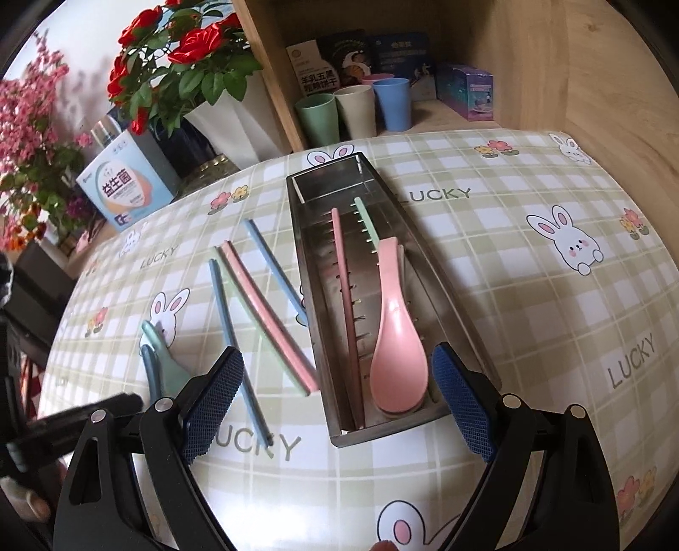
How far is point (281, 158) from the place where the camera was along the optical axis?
15.50 inches

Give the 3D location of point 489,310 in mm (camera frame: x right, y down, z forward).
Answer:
(119, 22, 177)

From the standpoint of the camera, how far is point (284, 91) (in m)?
0.329

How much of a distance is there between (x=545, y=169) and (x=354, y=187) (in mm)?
288

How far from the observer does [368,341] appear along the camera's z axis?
0.193 metres

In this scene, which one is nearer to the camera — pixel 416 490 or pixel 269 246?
pixel 416 490

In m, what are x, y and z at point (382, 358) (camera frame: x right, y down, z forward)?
(0.030, 0.050, 0.162)

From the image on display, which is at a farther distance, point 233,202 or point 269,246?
point 233,202

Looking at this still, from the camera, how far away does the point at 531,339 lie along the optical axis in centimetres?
15.3

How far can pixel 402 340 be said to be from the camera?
164 millimetres

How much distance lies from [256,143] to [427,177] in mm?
296

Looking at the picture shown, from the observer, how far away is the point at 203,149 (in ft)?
1.966

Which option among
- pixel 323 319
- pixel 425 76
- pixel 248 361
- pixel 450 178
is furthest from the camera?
pixel 425 76

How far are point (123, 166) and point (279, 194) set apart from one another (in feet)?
1.541

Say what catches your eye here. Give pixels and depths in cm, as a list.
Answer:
- pink spoon [397,339]: 16.6 cm
- metal tray [425,418]: 11.5 cm

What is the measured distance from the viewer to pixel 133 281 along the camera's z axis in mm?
341

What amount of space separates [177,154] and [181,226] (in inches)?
13.61

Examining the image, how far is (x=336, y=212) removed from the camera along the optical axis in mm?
280
